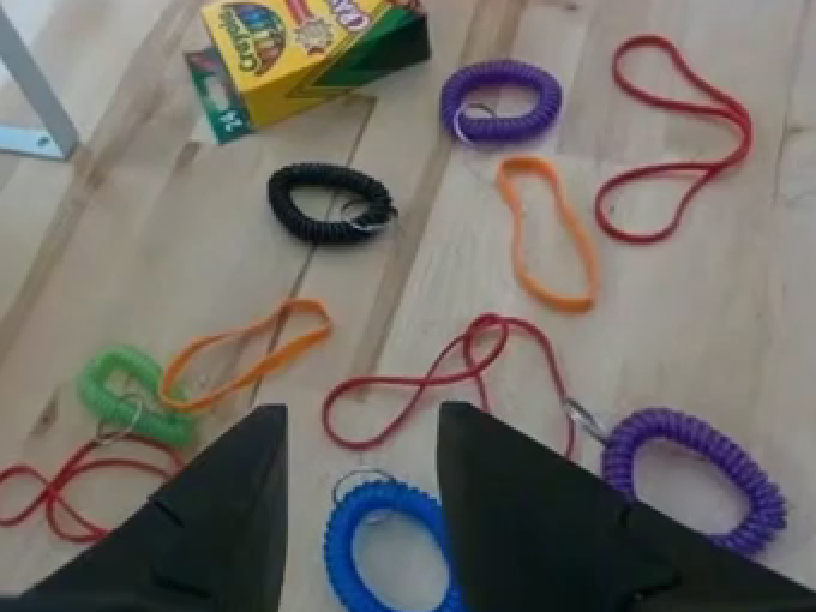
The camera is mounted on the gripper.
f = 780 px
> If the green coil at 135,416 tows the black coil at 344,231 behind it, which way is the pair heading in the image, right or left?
left
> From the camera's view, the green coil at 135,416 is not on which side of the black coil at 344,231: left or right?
right
